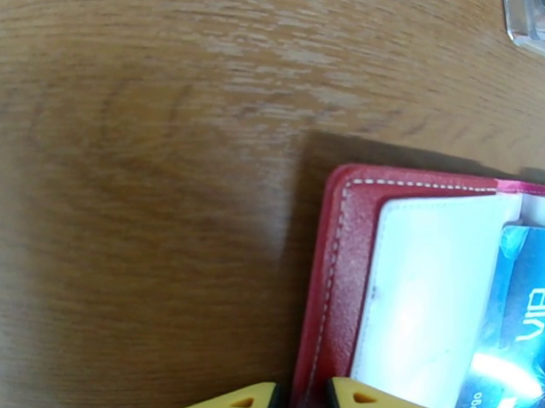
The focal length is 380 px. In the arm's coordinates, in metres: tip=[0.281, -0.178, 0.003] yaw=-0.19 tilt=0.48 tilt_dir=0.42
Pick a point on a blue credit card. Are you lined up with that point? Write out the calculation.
Blue credit card: pixel (538, 304)
Spot straight below the gripper: (318, 386)
Error right in the picture ≈ 0.074 m
Error up in the picture ≈ 0.012 m
Picture right, in the arm's axes = (cos(yaw), sin(yaw)) = (cos(-0.19), sin(-0.19)) = (0.982, -0.189)
Picture up, in the arm's axes = (-sin(yaw), cos(yaw)) = (0.189, 0.982)
Move = error right × picture right + error up × picture up = 0.074 × (0.982, -0.189) + 0.012 × (0.189, 0.982) = (0.075, -0.002) m
Target = tip + move = (0.281, -0.178) + (0.075, -0.002) = (0.356, -0.180) m
Length of the move = √(0.075² + (-0.002)²) = 0.075 m
Lined up (within 0.02 m)? 0.075 ≥ 0.02, so no
